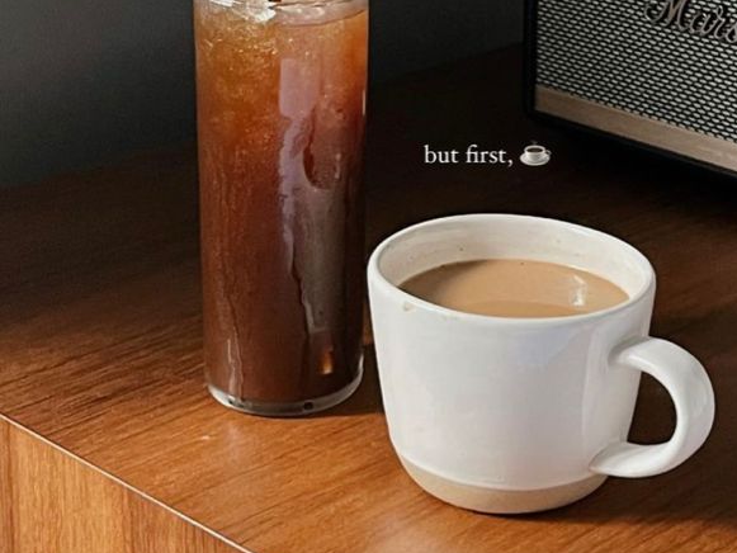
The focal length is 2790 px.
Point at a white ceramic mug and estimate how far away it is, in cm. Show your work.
Location: (523, 370)
Edge pixels: (371, 307), (703, 440)
Size in the image = √((703 - 371)² + (440 - 307)²) = 358 px
Actual size ≈ 13.8 cm
Distance from the camera = focal length · actual size / size in the image = 2790 · 13.8 / 358 = 107.5 cm
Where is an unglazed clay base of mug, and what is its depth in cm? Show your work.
Location: (499, 494)
Edge pixels: (416, 483), (600, 485)
Size in the image = √((600 - 416)² + (485 - 483)²) = 184 px
Actual size ≈ 7.1 cm
Distance from the camera = focal length · actual size / size in the image = 2790 · 7.1 / 184 = 107.7 cm
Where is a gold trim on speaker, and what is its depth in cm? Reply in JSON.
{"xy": [708, 149], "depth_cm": 121.8}
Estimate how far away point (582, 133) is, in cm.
129.0
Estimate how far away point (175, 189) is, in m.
1.368
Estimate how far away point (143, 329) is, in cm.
123.0
